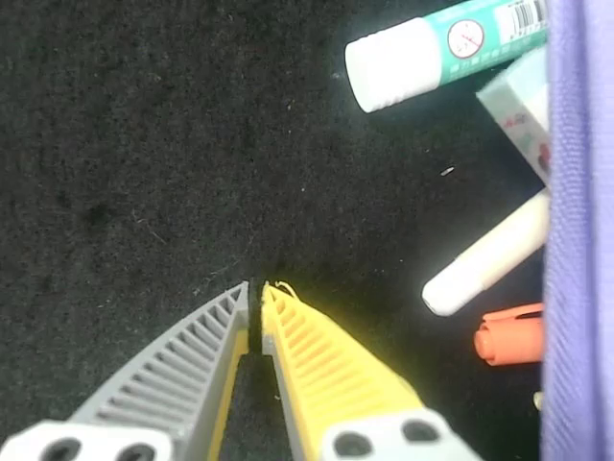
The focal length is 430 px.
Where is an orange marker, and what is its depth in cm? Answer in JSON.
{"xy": [509, 335], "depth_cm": 13.7}
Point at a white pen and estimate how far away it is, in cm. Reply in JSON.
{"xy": [489, 254], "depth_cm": 13.9}
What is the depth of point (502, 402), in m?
0.143
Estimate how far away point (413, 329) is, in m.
0.146
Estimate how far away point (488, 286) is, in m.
0.142
